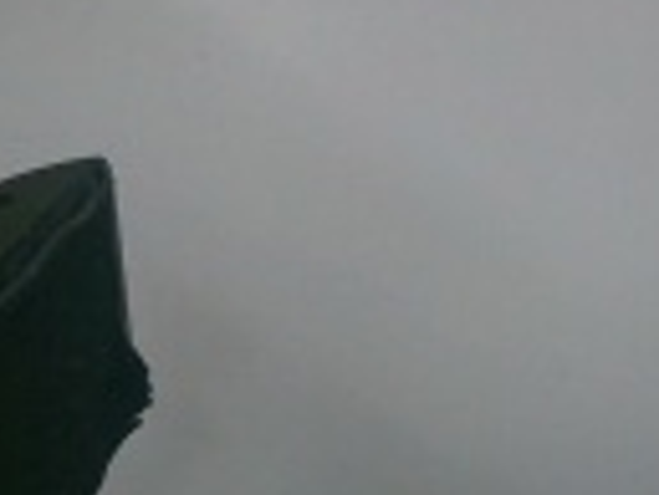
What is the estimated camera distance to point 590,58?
17.2cm

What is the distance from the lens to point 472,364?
5.62 inches

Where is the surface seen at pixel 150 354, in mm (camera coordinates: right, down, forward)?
(-21, 13, 140)

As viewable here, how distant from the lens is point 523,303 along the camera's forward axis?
0.486ft

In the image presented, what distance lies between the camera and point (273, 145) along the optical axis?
158 millimetres

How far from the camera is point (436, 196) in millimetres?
156

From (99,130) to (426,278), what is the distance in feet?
0.161

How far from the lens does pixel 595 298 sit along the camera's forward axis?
5.87 inches

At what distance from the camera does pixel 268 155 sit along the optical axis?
0.157 metres

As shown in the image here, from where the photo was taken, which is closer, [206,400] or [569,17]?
[206,400]

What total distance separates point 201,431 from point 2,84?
0.191 feet

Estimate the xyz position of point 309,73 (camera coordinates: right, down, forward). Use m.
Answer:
(-0.003, -0.026, 0.165)

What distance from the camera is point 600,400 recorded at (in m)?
0.142

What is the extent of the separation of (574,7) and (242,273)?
0.239 ft

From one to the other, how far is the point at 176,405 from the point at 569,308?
0.052m

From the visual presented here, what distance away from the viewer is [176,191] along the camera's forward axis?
15.2cm

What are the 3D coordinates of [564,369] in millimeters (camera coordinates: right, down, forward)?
(31, 16, 143)

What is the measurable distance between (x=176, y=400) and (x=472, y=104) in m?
0.062
